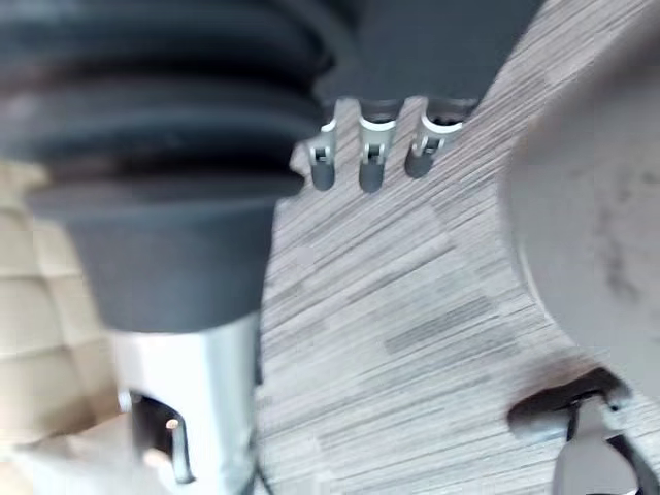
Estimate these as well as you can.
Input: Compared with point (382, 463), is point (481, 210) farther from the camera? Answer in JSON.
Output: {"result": false}
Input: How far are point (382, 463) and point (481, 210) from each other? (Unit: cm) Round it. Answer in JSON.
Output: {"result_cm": 51}
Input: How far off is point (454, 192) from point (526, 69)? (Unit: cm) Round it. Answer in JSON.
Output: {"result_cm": 21}
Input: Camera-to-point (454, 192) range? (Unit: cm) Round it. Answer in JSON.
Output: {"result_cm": 54}
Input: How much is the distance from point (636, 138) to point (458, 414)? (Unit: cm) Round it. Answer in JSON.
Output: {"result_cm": 56}
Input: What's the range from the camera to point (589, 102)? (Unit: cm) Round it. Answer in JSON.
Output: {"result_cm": 10}
